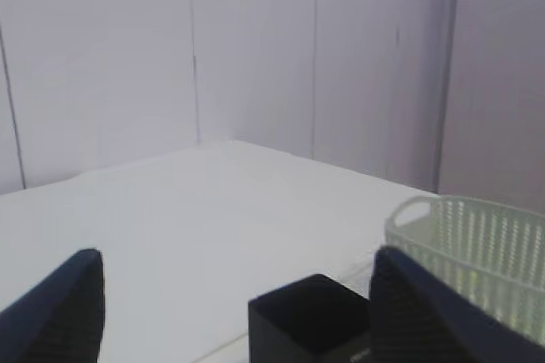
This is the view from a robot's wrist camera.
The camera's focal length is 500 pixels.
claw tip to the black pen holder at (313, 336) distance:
23.7 cm
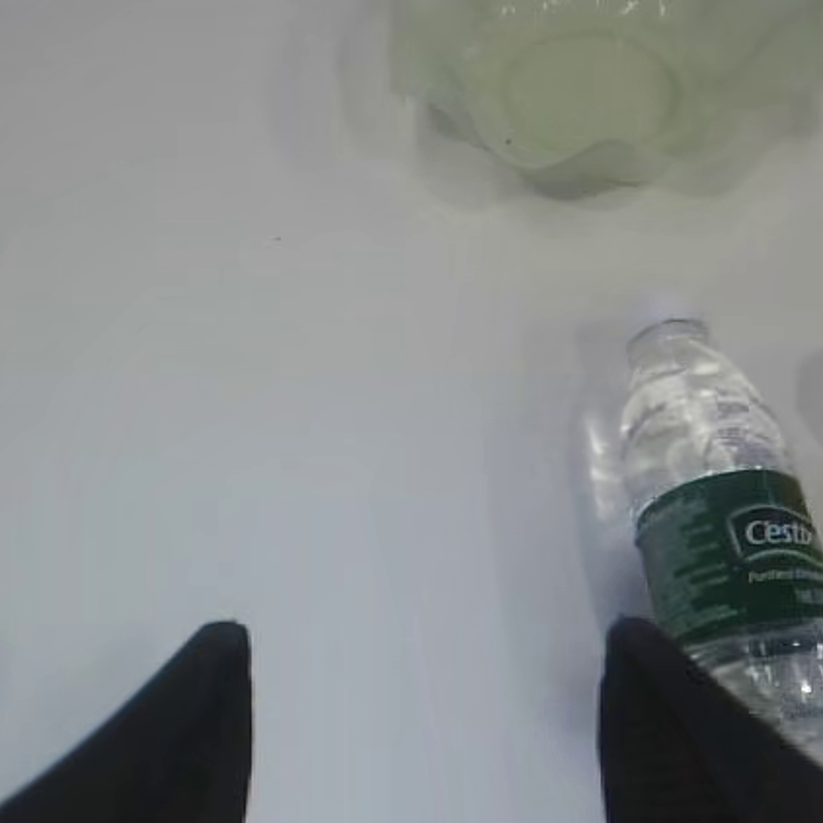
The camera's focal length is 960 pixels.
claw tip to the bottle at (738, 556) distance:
22.6 cm
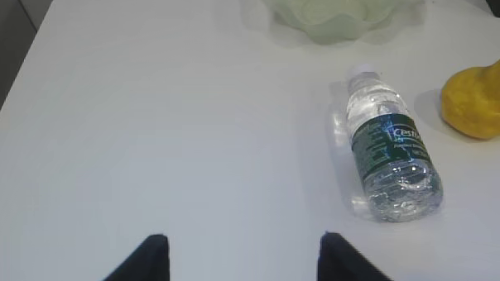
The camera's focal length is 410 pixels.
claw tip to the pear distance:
36.5 cm
